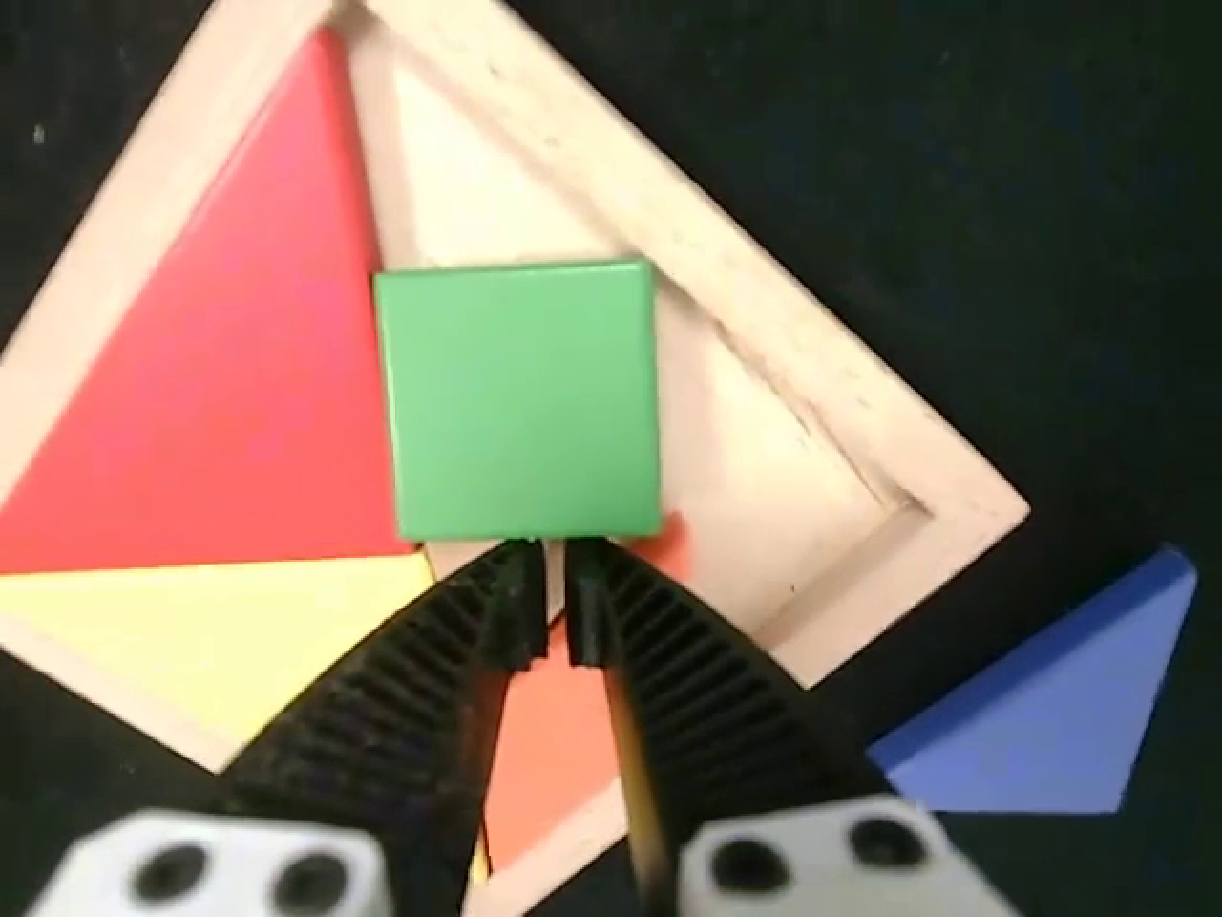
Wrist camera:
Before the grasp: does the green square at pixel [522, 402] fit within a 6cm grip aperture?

Yes

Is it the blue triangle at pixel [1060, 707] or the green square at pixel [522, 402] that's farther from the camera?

The blue triangle

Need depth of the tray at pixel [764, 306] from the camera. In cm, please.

11.2cm

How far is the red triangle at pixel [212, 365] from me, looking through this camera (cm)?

11.5cm

